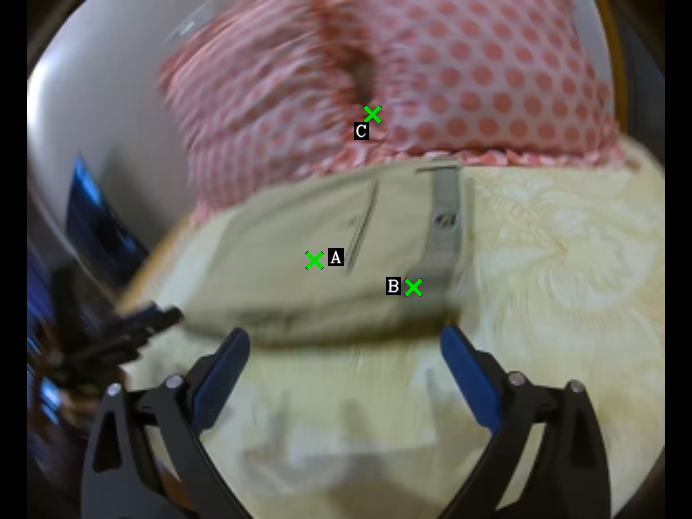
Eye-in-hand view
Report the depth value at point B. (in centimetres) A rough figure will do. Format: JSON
{"value_cm": 15}
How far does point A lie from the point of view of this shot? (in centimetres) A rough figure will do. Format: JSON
{"value_cm": 23}
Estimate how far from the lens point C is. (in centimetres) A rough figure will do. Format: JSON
{"value_cm": 38}
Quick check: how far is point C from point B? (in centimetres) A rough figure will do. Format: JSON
{"value_cm": 36}
